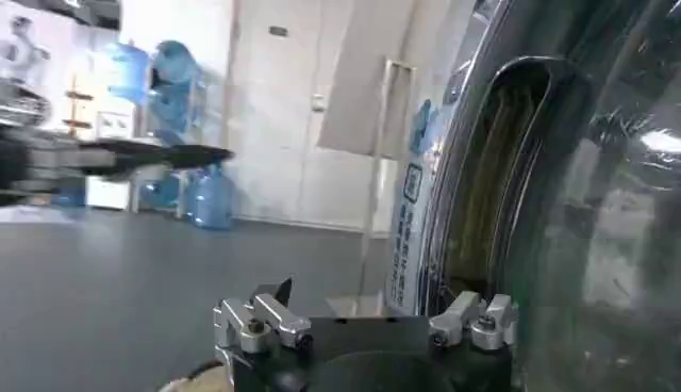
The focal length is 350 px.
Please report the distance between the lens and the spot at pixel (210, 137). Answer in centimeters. 375.9
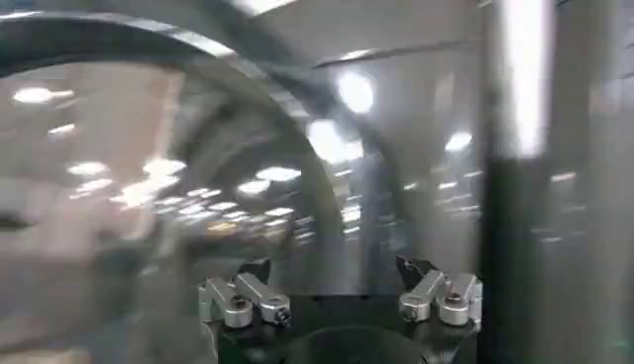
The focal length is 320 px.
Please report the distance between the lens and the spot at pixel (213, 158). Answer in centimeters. 37.6
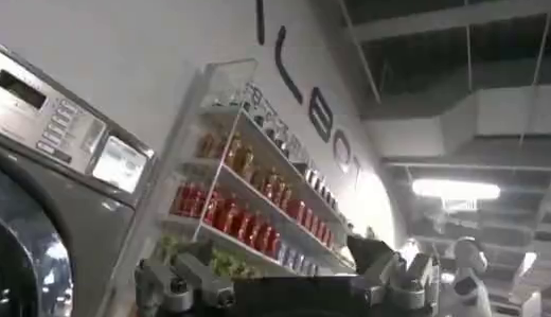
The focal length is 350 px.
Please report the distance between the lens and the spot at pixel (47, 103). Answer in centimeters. 60.7
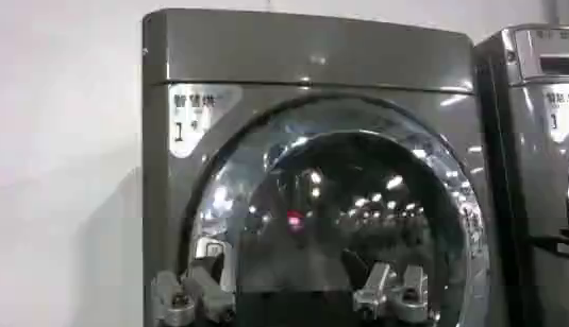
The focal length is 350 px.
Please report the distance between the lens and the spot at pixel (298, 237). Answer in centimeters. 64.2
